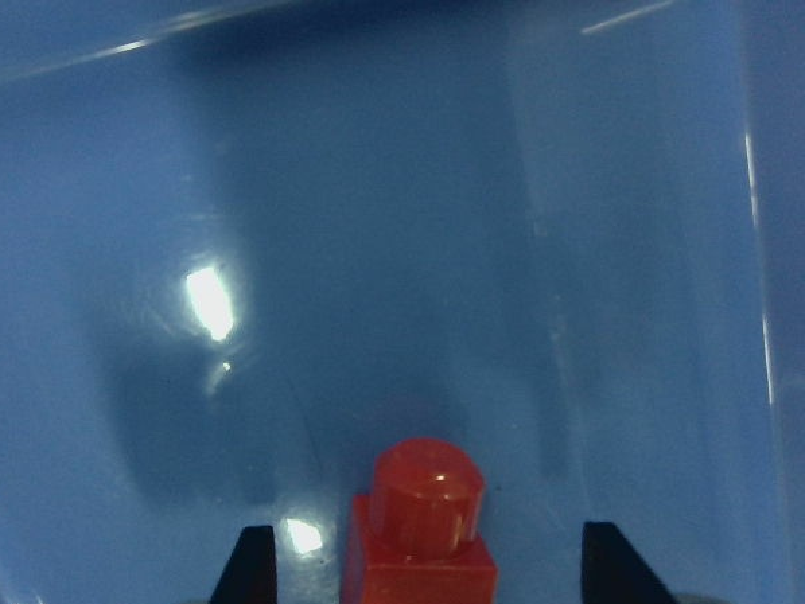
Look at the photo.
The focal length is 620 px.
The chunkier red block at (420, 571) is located 1.6 cm from the end effector's fingertips.
